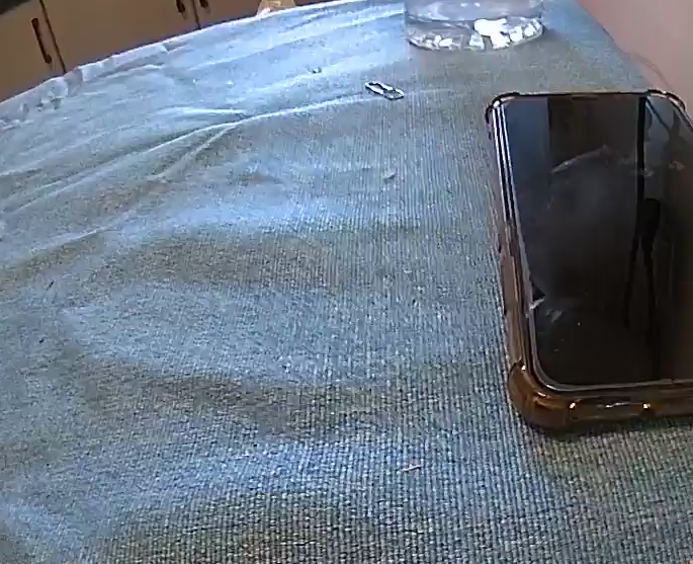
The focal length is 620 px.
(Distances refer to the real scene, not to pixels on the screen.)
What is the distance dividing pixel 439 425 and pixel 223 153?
17.6cm

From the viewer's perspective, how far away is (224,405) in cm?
15.6

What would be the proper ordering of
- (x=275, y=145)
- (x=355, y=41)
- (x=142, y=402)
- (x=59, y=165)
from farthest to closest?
(x=355, y=41)
(x=59, y=165)
(x=275, y=145)
(x=142, y=402)

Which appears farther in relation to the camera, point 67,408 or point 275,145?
point 275,145

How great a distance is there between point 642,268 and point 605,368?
0.124 feet

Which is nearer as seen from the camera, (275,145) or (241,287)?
(241,287)

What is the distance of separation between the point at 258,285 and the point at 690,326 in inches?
4.85

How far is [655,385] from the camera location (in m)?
0.124

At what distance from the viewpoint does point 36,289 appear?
22.4 cm

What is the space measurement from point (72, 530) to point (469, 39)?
0.976ft

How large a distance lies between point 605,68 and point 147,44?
133.1 centimetres

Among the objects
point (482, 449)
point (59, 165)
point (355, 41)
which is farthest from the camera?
point (355, 41)

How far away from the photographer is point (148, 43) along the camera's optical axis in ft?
4.479

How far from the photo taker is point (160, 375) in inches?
6.69

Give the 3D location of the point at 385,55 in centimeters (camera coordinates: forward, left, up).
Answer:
(32.9, -1.5, 12.6)

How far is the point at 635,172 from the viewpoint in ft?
0.610

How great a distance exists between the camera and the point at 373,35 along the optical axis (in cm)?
36.1

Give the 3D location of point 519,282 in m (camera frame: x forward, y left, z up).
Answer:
(0.157, -0.044, 0.000)

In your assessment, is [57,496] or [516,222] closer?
[57,496]

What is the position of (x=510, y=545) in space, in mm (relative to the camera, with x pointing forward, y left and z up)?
(110, -31, -51)

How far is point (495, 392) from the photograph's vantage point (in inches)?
5.54

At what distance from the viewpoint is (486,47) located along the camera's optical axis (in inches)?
12.52

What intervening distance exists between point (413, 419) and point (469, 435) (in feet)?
0.046
